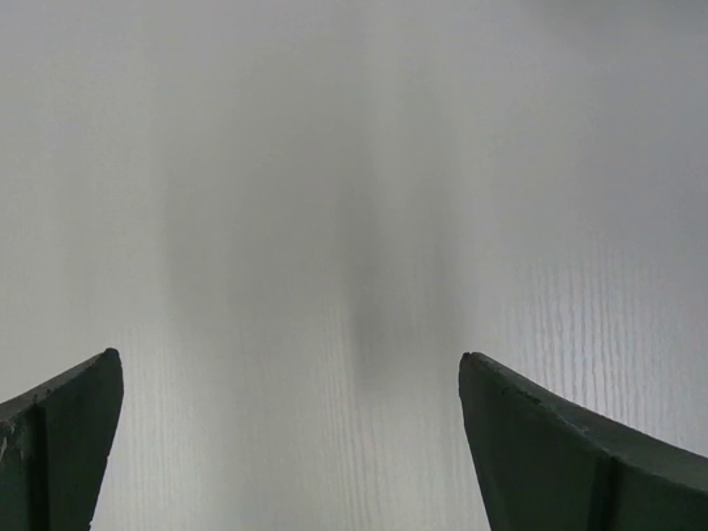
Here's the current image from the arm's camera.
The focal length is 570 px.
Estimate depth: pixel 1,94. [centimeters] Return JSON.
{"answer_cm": 35.3}
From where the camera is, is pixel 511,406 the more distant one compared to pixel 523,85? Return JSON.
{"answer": false}
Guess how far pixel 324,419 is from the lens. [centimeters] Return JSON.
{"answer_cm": 29.8}
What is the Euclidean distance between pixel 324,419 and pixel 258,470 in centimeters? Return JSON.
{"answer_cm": 4.7}
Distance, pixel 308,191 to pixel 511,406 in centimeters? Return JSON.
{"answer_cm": 21.4}
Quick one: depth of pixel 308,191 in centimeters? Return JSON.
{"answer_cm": 31.0}
